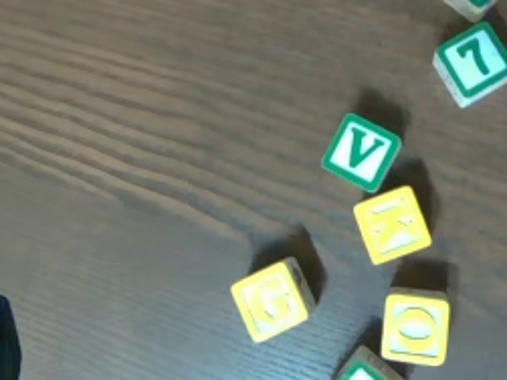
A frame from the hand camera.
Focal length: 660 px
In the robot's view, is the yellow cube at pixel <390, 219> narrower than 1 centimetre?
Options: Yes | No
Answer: No
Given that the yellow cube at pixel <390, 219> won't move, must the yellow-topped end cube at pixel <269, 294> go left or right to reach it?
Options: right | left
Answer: right
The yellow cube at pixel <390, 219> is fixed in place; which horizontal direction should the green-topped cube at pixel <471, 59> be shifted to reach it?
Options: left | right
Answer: left
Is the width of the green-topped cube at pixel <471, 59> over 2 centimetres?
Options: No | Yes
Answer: Yes
